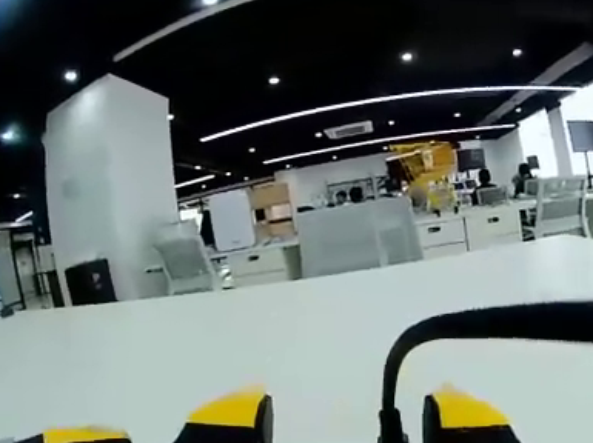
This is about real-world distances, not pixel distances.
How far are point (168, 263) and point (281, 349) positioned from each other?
7.123ft

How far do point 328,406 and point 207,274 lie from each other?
2.181m

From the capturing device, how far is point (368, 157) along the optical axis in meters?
4.928

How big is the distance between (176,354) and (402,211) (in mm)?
984

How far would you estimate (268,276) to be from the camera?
214.6 centimetres

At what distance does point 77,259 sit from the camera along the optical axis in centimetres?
246.0

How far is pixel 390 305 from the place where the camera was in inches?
17.43

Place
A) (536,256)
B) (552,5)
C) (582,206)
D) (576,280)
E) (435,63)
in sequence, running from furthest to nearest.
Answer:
(435,63) → (552,5) → (582,206) → (536,256) → (576,280)

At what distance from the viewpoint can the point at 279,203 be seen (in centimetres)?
293.3

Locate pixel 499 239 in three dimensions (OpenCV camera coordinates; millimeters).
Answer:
(1309, 105, 1810)

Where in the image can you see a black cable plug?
(393, 440)

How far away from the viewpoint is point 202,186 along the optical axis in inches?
210.44

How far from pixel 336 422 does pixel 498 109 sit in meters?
5.730

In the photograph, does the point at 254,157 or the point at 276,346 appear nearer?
the point at 276,346

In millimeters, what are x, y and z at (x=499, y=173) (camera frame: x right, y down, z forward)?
(3339, -860, 4607)

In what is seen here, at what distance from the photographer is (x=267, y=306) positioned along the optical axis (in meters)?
0.579

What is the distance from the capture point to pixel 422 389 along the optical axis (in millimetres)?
210

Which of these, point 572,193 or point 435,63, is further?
point 435,63
